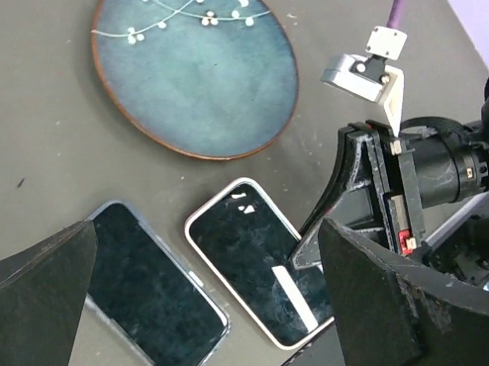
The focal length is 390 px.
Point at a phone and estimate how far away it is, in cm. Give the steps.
Location: (239, 231)
Edge pixels: (212, 199), (320, 332)
Size in pixels = √((320 − 212)² + (332 − 199)²) = 171 px
Physical size ≈ 16.4 cm
Depth = focal length × physical size ÷ size in pixels = 390 × 16.4 ÷ 171 = 37.4 cm
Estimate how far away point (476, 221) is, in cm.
46.5
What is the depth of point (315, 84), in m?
0.450
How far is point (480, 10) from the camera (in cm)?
62.0
